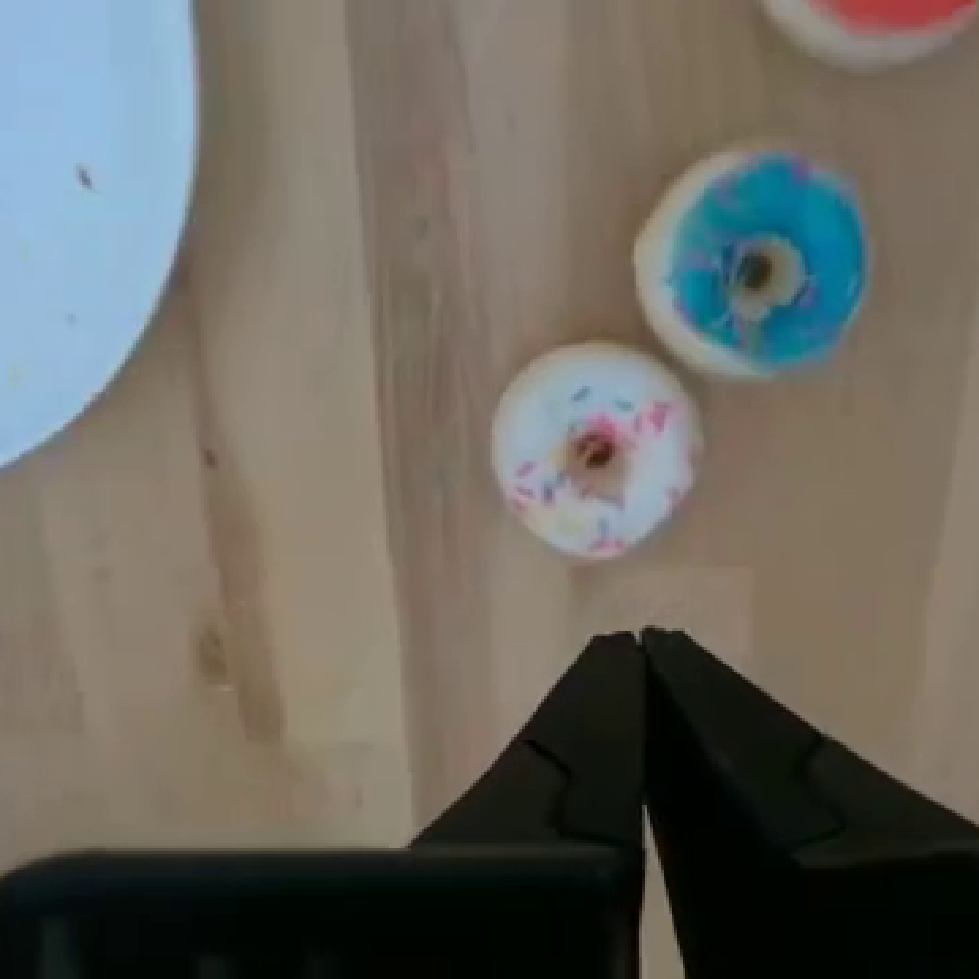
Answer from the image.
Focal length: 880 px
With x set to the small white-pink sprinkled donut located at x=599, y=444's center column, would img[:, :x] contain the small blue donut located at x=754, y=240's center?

no

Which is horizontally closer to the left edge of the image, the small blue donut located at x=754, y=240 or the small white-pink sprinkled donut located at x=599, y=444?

the small white-pink sprinkled donut

